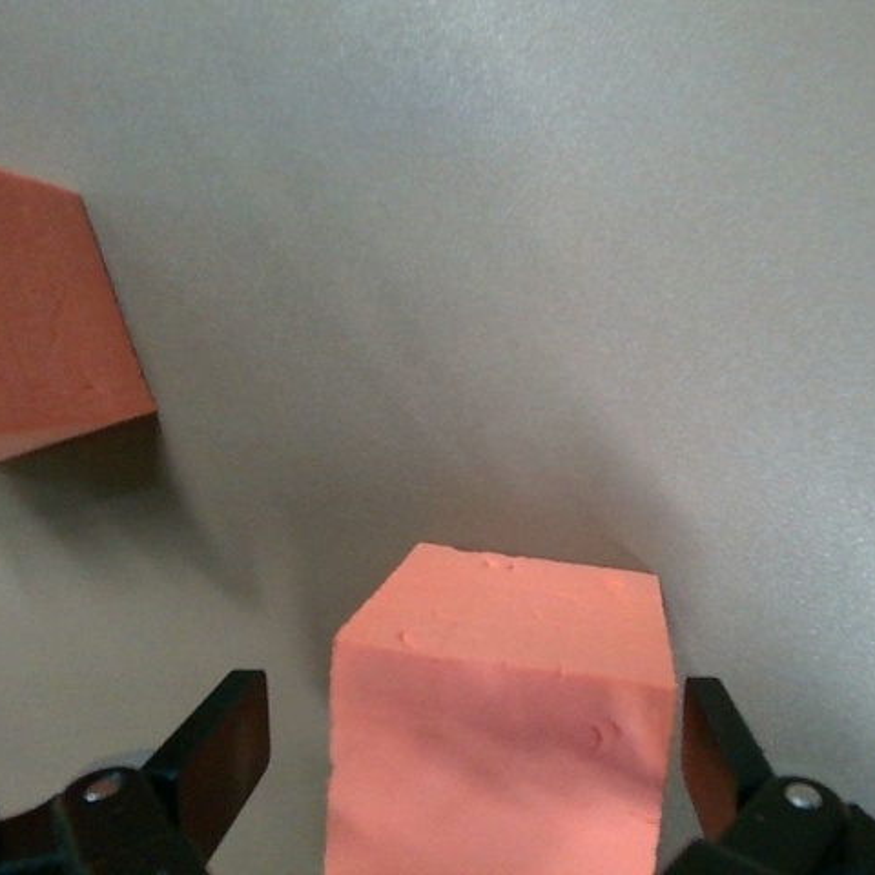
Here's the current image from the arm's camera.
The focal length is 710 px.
In this image, the depth of the orange block at 500,711 is roughly 5 inches.
